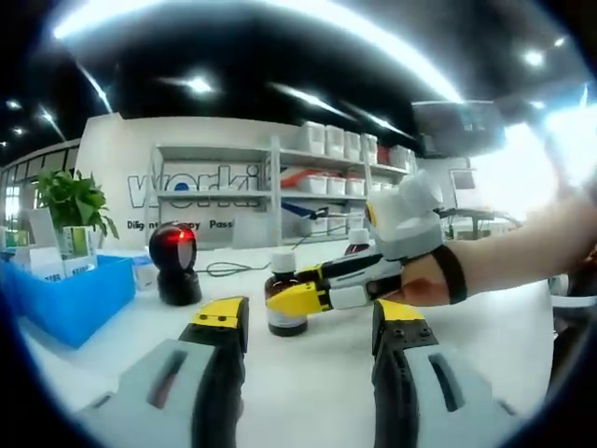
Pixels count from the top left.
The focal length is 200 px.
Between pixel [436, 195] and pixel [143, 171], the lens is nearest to pixel [436, 195].
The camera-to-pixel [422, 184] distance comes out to 0.15 metres.
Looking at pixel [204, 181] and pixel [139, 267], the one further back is pixel [204, 181].
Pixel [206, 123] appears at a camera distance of 1.53 metres.
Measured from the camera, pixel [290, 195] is 1.50 metres away.
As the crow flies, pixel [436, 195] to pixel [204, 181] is 1.68 metres.
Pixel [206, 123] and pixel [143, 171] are 0.74 metres apart.
